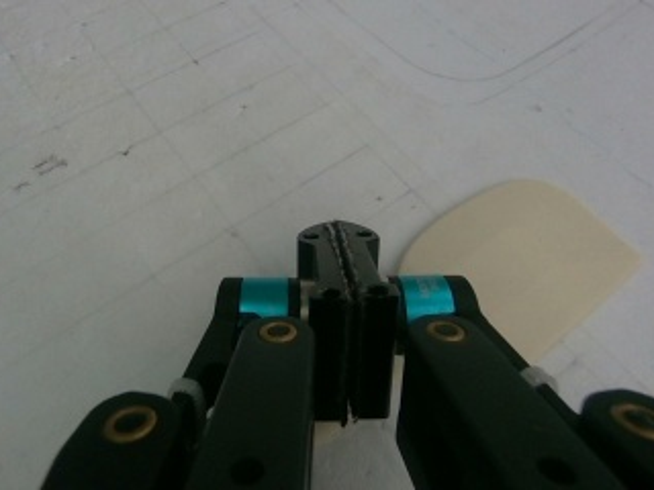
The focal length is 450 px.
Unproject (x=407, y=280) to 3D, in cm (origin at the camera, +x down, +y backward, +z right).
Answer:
(0.6, -8.1, 1.4)

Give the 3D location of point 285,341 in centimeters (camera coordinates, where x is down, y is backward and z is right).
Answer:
(1.4, -6.5, -0.6)

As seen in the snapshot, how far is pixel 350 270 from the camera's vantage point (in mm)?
81

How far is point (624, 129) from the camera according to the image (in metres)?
0.149

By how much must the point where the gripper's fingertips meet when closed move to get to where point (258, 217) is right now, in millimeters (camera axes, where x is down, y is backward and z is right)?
(-14, -7, -17)

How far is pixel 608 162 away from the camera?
14.2 cm

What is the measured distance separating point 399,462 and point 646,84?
150 mm

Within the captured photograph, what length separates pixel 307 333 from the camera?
0.067m

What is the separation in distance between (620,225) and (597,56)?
0.227 feet

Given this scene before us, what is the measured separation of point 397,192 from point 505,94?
5.6 centimetres

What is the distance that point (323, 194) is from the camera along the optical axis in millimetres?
125

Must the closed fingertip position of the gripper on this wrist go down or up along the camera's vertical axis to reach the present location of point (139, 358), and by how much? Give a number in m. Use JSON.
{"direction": "down", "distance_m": 0.020}

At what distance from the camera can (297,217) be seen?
12.1 centimetres

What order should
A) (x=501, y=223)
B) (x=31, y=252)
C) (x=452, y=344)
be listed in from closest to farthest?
(x=452, y=344)
(x=31, y=252)
(x=501, y=223)

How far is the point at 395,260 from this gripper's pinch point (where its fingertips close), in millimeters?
20

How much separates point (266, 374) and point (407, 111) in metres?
0.108

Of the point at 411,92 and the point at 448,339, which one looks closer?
the point at 448,339

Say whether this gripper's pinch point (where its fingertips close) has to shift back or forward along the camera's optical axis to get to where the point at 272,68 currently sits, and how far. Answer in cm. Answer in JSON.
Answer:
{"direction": "forward", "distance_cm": 3.1}

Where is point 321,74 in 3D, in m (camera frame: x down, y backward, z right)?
(-0.056, -0.145, -0.002)

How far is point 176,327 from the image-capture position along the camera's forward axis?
0.104 metres

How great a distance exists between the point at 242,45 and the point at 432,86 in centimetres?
6.5

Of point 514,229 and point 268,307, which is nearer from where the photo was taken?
point 268,307

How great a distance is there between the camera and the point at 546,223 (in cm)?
13.0

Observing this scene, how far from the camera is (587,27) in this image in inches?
6.67

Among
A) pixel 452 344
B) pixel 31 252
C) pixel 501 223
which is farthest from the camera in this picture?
pixel 501 223

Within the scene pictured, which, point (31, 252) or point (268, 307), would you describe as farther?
point (31, 252)
